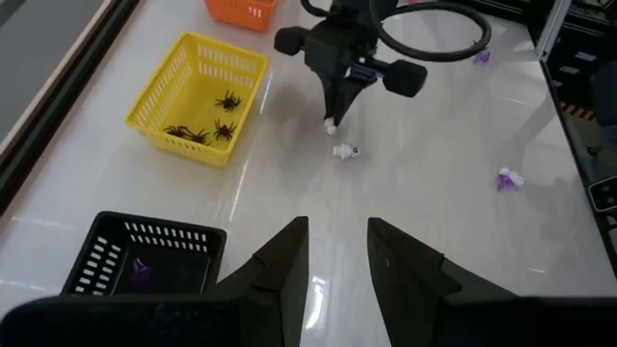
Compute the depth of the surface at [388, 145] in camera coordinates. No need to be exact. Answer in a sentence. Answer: The picture puts the surface at [388, 145] at a depth of 43 centimeters.
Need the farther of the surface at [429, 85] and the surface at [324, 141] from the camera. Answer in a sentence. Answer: Between the surface at [429, 85] and the surface at [324, 141], the object deeper in the scene is the surface at [429, 85].
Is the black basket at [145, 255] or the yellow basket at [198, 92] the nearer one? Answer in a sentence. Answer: Of the yellow basket at [198, 92] and the black basket at [145, 255], the one nearer the lens is the black basket.
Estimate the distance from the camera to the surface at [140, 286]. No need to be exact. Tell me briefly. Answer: The camera depth at the surface at [140, 286] is 29 centimeters.
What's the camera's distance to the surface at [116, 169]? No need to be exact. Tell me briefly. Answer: The depth of the surface at [116, 169] is 34 centimeters.
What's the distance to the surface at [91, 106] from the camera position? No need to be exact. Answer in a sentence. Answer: Judging by eye, the surface at [91, 106] is 37 centimeters from the camera.
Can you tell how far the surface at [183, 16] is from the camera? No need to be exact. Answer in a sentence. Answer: From where the picture was taken, the surface at [183, 16] is about 47 centimeters away.
